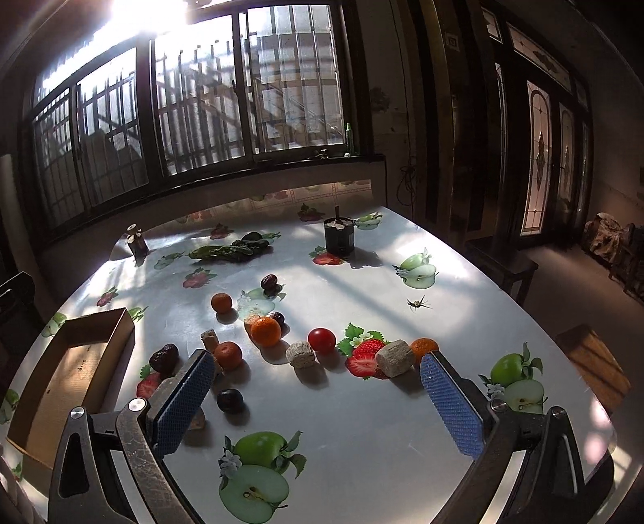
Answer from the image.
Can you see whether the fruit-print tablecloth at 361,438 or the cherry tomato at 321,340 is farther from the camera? the cherry tomato
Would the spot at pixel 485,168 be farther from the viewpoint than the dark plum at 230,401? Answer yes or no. yes
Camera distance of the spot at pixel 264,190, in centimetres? ~131.7 centimetres
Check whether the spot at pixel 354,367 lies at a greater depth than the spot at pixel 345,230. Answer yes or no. no
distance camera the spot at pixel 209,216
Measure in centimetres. ~70.8 centimetres
